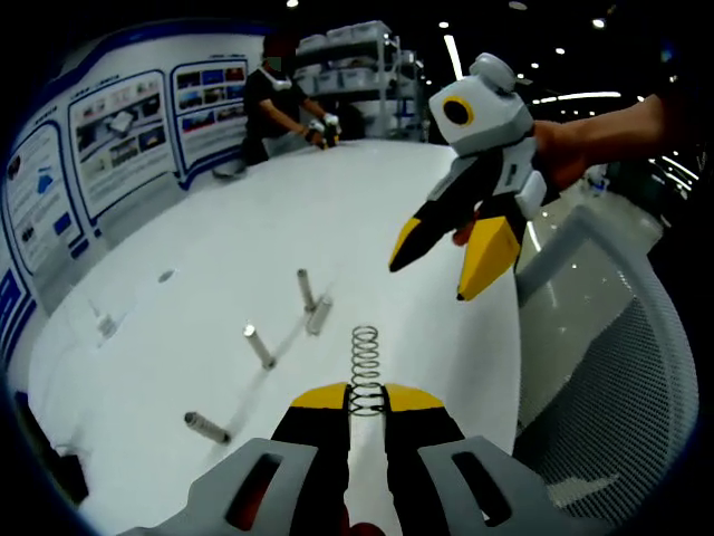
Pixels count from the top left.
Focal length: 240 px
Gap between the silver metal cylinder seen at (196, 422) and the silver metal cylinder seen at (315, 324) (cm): 14.3 cm
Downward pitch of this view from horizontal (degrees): 37 deg
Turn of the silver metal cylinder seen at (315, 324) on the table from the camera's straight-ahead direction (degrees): 20 deg
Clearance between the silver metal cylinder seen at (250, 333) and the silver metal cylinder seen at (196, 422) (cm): 8.0 cm
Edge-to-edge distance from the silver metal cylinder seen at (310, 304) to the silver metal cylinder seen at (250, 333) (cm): 7.6 cm
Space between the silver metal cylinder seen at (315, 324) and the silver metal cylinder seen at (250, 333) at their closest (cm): 5.3 cm
